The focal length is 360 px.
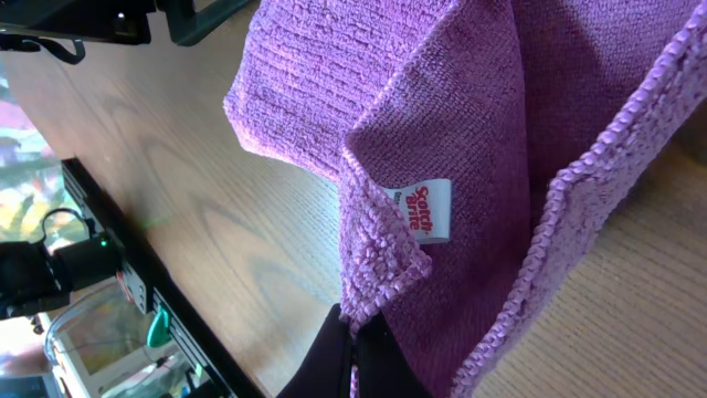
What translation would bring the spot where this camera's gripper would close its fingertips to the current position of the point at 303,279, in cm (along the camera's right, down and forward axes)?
(-3.8, 3.1, 19.3)

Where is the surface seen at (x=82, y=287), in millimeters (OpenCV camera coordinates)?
(-353, 119, 467)

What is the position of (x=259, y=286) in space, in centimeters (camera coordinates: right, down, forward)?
(-8.5, 8.4, 33.5)

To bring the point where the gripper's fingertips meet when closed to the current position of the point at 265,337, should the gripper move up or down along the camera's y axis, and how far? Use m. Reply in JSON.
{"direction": "down", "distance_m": 0.104}

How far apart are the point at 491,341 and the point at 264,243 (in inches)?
9.38

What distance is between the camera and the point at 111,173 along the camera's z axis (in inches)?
19.85

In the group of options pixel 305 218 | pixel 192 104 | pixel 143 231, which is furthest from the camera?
pixel 143 231

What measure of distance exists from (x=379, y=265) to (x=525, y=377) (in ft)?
0.515

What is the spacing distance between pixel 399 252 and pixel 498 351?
44 mm

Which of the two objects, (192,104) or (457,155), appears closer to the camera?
(457,155)

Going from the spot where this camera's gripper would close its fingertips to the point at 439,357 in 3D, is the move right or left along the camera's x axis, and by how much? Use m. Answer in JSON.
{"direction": "right", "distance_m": 0.026}

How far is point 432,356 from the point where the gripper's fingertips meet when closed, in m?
0.028

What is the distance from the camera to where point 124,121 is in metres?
0.422

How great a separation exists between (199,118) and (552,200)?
0.300m

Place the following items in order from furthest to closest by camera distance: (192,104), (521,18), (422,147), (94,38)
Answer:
(192,104)
(94,38)
(521,18)
(422,147)

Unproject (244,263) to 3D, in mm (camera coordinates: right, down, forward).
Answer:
(-100, 63, 340)

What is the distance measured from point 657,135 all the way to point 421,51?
7.6 cm

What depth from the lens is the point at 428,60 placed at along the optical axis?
122 mm

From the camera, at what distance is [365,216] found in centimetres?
9.0

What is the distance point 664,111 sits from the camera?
0.327ft

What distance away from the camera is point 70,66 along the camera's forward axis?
486 millimetres

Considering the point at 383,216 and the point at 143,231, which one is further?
the point at 143,231

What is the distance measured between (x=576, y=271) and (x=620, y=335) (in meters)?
0.033

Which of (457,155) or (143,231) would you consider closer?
(457,155)

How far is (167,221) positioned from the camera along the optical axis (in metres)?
0.426

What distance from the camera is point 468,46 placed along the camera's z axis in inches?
5.03

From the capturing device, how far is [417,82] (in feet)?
0.397
